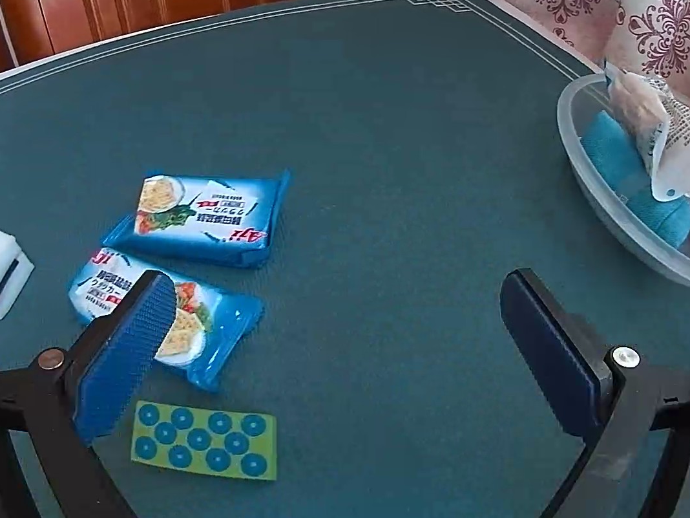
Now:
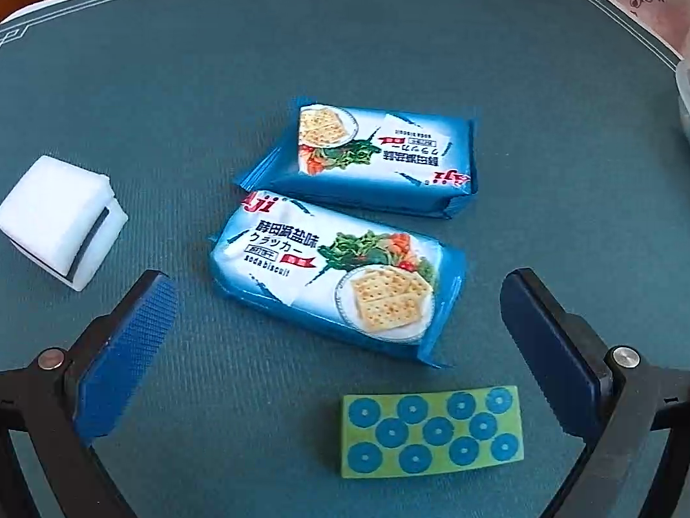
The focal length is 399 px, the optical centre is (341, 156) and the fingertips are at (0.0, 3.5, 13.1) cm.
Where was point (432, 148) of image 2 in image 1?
[239, 209]
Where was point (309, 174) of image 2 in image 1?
[140, 234]
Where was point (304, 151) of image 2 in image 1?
[140, 216]
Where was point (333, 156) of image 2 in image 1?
[159, 219]
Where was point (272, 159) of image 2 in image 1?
[128, 220]
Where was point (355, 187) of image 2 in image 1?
[171, 244]
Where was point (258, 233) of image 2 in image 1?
[97, 280]
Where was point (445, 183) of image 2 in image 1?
[239, 240]
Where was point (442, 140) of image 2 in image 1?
[250, 200]
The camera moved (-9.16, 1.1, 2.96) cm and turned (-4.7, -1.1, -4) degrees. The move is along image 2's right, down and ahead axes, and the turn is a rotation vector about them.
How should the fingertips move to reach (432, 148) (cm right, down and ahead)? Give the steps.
In image 1: (239, 209)
Lens distortion: small
Without the rotation = (239, 209) rotated by (4.7, 1.1, 4) degrees = (246, 169)
Shift in x = 246 - 432 = -186 px
Pixels from centre = 246 - 341 = -95 px
Depth = (focal length × move right - pixels from centre × move ahead) / shift = (399 × (-9.16) - (-95) × 2.96) / (-186) = (-3654.84 - (-281.2)) / (-186) = -3373.64 / (-186) = 18.1 cm
Right of the camera = (x - centre x) × depth / focal length = (432 - 341) × 18.1 / 399 = 4.1 cm
Down from the camera = (y - centre y) × depth / focal length = (148 - 156) × 18.1 / 399 = -0.4 cm
Offset = (right, down, depth) - fingertips = (4.1, -0.4, 18.1) - (0.0, 3.5, 13.1) = (4.1, -3.9, 5.0) cm
Between the fingers? no
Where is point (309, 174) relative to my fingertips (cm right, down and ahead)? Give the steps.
In image 1: (140, 234)
Lens distortion: too large to triangulate
Estimated depth ≈ 16.4 cm
Right of the camera = (x - centre x) × depth / focal length = (309 - 341) × 16.4 / 399 = -1.3 cm
Down from the camera = (y - centre y) × depth / focal length = (174 - 156) × 16.4 / 399 = 0.7 cm
Offset = (right, down, depth) - fingertips = (-1.3, 0.7, 16.4) - (0.0, 3.5, 13.1) = (-1.3, -2.8, 3.3) cm
Between the fingers? no
